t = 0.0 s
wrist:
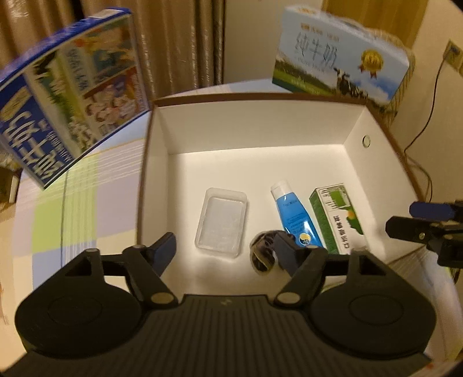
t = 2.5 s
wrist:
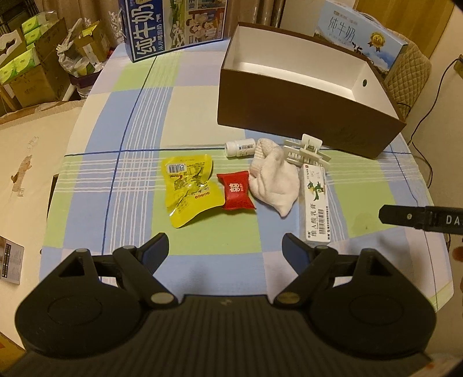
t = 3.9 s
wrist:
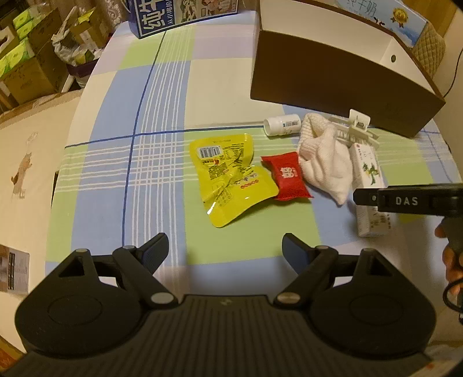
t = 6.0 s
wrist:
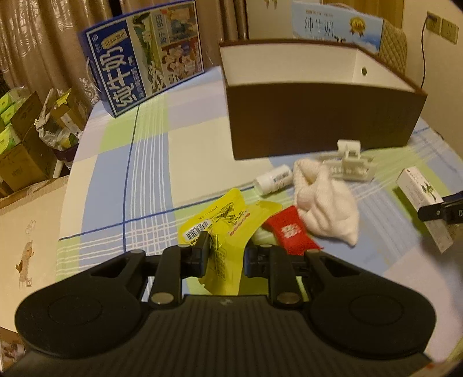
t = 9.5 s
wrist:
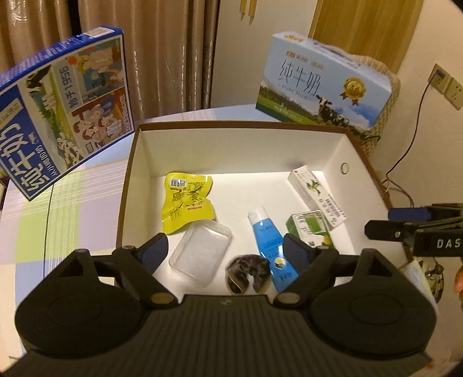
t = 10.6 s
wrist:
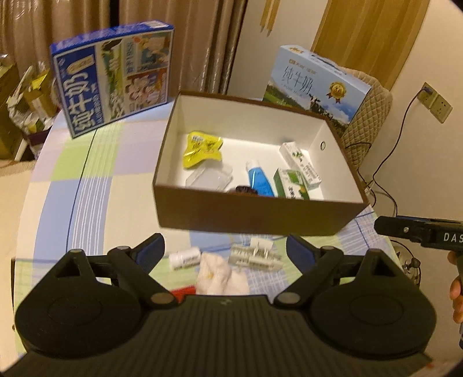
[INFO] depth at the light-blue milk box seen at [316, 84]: 20 inches.
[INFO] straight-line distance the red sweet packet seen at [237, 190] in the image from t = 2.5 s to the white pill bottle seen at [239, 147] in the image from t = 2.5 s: 3 inches.
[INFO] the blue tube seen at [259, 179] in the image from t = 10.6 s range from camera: 17 inches.
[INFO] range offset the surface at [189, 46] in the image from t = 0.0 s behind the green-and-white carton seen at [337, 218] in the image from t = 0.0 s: 31 inches.
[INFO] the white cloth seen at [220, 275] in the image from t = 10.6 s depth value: 10 inches.
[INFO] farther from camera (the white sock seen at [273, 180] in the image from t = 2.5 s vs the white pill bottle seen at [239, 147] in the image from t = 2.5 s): The white pill bottle.
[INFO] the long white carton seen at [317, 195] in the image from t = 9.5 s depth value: 14 inches.
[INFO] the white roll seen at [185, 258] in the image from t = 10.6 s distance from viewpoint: 12 inches.
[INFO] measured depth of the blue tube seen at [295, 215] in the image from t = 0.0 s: 11 inches.
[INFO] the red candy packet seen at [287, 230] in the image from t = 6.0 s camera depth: 8 inches.
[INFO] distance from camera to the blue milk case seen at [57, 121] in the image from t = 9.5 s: 10 inches.
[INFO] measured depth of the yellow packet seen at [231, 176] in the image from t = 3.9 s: 9 inches.
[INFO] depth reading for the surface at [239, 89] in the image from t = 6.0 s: 9 inches.
